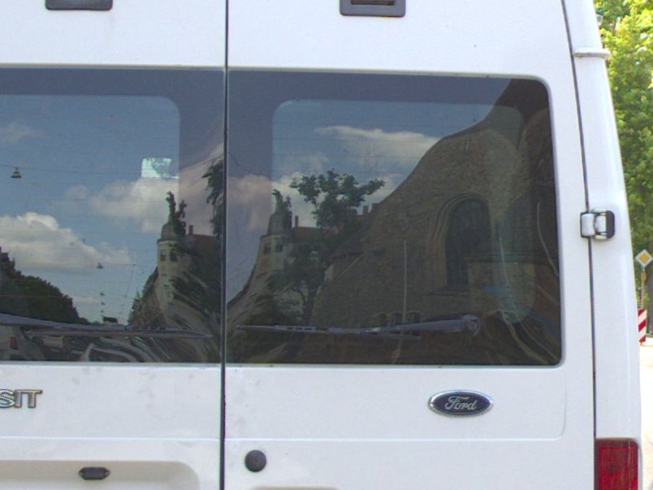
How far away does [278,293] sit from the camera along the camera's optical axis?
8485 mm

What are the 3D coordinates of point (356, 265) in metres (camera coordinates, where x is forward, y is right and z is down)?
(8.48, 0.09, 0.06)

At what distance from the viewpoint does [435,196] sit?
8.45 m

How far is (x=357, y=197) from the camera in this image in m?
8.46

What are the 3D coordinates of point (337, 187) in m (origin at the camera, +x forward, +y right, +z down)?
(8.50, 0.03, -0.17)

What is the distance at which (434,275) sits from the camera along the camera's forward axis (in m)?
8.56

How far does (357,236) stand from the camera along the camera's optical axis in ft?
27.7

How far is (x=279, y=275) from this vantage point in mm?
8527

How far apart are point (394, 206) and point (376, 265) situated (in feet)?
0.63

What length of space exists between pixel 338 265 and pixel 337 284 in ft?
0.30

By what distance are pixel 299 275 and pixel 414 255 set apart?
36cm

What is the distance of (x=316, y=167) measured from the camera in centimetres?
839

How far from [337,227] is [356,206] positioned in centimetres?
9

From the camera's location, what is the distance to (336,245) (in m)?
8.47

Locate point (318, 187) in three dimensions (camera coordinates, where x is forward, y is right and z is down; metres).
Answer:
(8.41, -0.02, -0.17)

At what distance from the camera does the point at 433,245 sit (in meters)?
8.45
